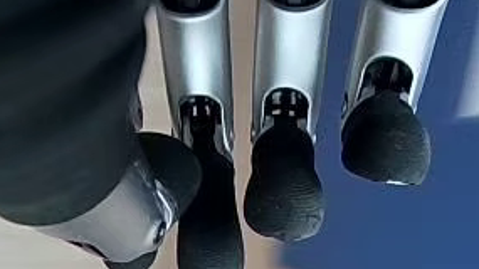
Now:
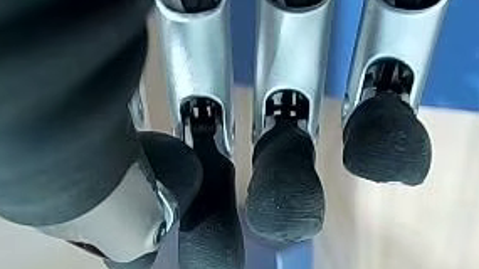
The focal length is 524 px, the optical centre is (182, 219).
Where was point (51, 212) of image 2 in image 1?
on the gripper
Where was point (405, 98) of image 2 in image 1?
on the gripper
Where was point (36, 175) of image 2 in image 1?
on the gripper
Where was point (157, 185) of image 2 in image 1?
on the gripper
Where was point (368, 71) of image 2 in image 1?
on the gripper
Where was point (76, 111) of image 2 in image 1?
on the gripper
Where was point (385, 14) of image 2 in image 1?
on the gripper
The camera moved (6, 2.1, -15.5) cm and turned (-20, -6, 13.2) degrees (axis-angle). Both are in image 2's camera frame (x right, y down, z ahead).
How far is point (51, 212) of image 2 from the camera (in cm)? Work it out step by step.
In image 1: it moves with the camera, so can't triangulate
Depth: about 7.7 cm
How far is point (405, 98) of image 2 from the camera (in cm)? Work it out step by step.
In image 1: it moves with the camera, so can't triangulate
Depth: about 12.9 cm
